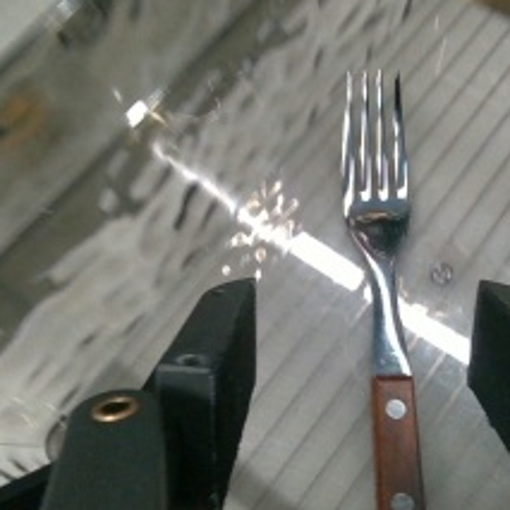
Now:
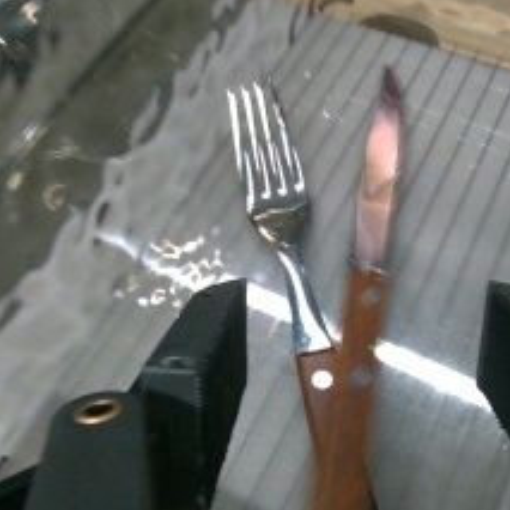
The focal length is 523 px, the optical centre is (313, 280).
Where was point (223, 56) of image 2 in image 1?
[330, 20]
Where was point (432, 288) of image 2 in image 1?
out of view
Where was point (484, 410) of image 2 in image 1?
out of view
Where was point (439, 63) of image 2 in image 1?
out of view
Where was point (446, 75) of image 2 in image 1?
out of view
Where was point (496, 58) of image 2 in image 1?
out of view
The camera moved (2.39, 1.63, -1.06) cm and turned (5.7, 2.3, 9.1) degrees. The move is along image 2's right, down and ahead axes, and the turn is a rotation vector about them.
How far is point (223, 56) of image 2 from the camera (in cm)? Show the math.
In image 1: (330, 20)
Lens distortion: small
With the camera's turn undone = (330, 20) rotated by (-5.7, -2.3, -9.1) degrees = (273, 84)
Parallax in x = 273 - 223 = 50 px
Pixels from centre = 273 - 313 = -40 px
Depth = (focal length * move right - pixels from centre * move ahead) / parallax = (523 * 2.39 - (-40) * (-1.06)) / 50 = (1249.97 - 42.4) / 50 = 1207.57 / 50 = 24.2 cm
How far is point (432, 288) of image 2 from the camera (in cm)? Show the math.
In image 1: out of view, so can't triangulate
Estimated depth ≈ 18.6 cm
